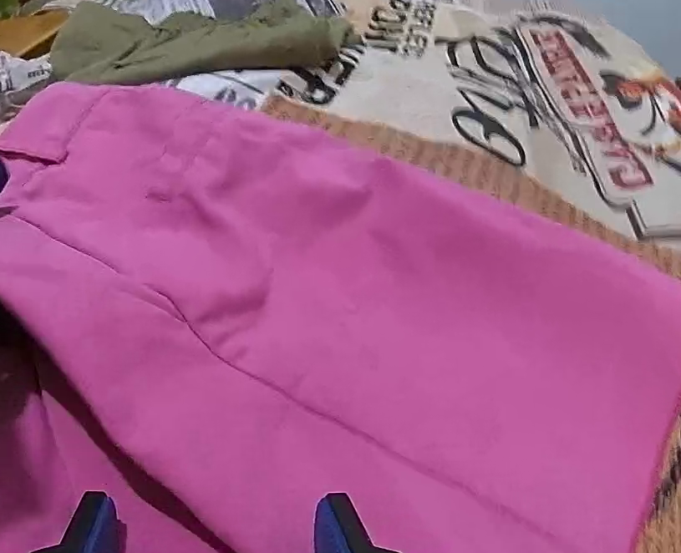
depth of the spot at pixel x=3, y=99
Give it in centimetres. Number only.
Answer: 41.0
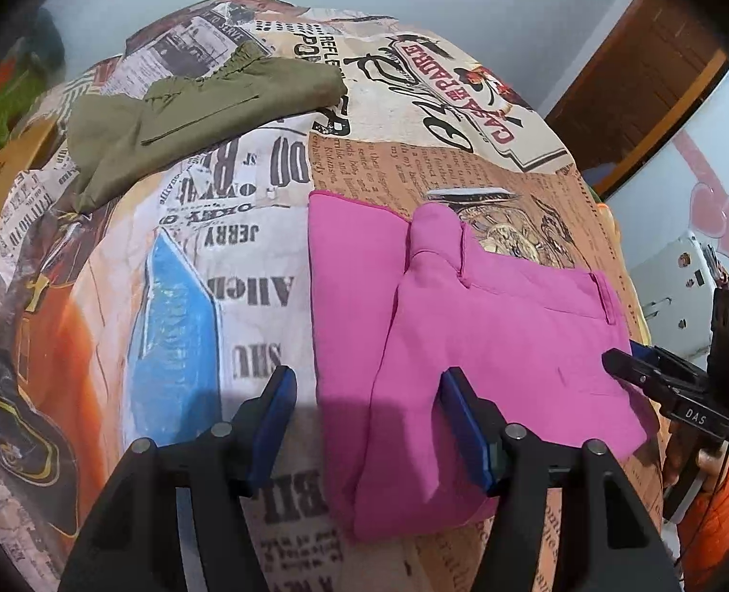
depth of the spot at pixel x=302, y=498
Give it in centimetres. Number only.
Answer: 8.8
